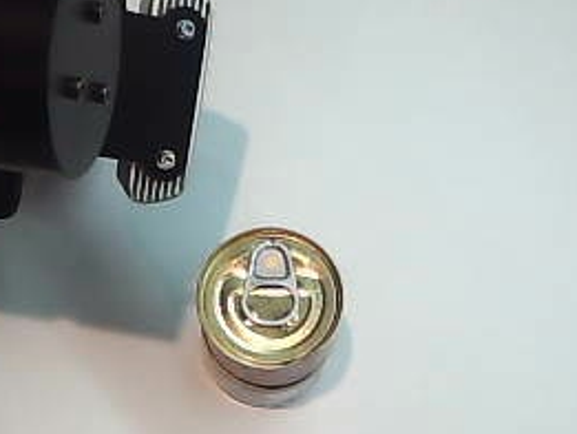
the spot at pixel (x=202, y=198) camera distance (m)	0.454
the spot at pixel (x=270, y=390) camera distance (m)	0.394
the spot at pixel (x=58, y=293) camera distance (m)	0.433
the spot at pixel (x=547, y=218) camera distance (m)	0.462
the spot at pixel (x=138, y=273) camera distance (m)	0.439
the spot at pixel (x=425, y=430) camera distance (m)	0.421
